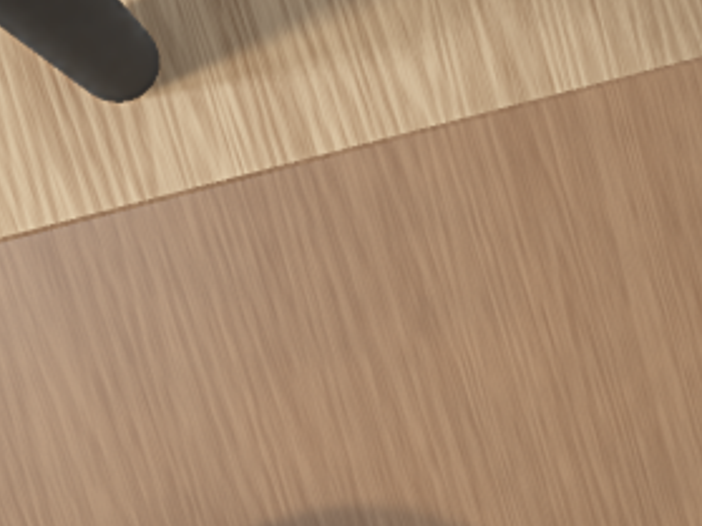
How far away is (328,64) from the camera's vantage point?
101.0cm

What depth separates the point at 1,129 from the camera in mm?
1026

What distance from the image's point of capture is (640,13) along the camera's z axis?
0.99 metres

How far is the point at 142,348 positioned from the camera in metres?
0.27

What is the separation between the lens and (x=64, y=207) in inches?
39.99

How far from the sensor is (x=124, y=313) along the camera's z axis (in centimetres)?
27.6
